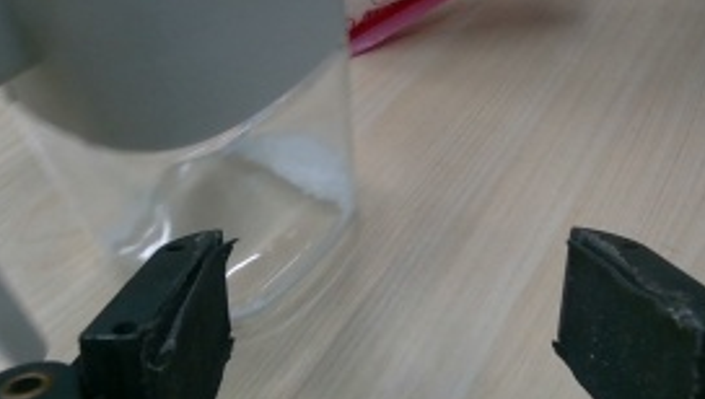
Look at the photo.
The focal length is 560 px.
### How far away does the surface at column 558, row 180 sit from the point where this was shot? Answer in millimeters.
198 millimeters from the camera.

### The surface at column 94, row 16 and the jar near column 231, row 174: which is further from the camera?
Probably the jar near column 231, row 174.

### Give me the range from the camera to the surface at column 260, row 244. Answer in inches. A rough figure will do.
About 7 inches.

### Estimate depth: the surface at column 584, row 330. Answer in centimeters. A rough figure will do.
The depth is 9 centimeters.

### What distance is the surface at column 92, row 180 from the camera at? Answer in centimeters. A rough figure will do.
The camera is 21 centimeters from the surface at column 92, row 180.

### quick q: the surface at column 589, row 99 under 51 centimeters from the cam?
yes

